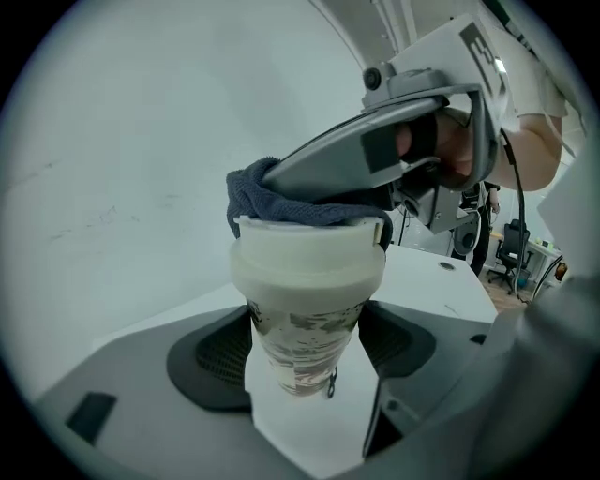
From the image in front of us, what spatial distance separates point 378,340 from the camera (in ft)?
0.194

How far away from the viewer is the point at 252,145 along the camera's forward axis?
1.036ft

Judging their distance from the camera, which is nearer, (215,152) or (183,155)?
(183,155)

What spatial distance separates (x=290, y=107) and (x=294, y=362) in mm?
578

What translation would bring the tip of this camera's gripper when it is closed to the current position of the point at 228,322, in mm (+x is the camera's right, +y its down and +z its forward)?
(-42, -14, -55)

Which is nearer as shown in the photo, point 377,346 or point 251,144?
point 377,346

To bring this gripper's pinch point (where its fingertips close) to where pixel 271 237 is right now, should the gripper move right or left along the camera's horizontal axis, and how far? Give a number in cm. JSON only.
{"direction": "left", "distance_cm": 1.7}

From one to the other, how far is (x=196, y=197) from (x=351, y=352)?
0.381 metres

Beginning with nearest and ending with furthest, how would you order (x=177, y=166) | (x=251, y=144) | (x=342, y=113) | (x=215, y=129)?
(x=177, y=166) < (x=215, y=129) < (x=251, y=144) < (x=342, y=113)

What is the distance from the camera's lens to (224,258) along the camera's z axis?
0.328m

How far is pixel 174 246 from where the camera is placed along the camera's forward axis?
0.762ft

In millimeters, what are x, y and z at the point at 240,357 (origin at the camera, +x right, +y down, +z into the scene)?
(-34, 67, 61)

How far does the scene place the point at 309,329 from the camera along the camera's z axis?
0.053 metres

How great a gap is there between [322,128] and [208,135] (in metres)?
0.462

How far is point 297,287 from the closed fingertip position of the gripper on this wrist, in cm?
7.7

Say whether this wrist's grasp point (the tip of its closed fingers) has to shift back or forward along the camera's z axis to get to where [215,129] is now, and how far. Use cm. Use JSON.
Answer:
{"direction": "forward", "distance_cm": 12.6}

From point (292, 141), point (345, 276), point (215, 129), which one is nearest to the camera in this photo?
point (345, 276)

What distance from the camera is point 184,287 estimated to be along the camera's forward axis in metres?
0.256

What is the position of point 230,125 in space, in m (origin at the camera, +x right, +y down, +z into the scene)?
(-0.165, -0.260, 0.256)

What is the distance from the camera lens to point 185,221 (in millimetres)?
241

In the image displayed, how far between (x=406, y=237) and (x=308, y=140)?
2.161 meters

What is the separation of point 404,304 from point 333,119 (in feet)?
2.509

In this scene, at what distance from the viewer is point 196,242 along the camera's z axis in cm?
26.7

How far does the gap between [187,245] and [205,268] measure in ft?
0.238

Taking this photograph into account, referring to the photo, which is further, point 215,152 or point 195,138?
point 215,152

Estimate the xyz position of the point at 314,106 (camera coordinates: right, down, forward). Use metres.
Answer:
(0.051, -0.520, 0.442)

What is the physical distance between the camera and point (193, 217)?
0.254 m
